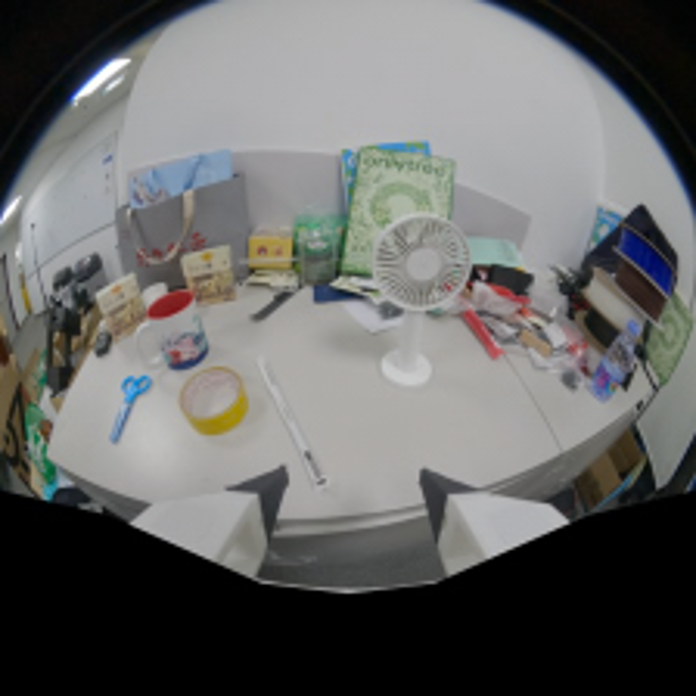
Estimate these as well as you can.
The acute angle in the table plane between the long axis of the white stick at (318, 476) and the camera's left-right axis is 61 degrees.
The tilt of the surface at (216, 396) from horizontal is 2 degrees.
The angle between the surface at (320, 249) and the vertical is 9 degrees.
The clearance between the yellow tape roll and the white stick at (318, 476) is 1.1in.
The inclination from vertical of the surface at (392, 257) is 1 degree.
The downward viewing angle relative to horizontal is 39 degrees.
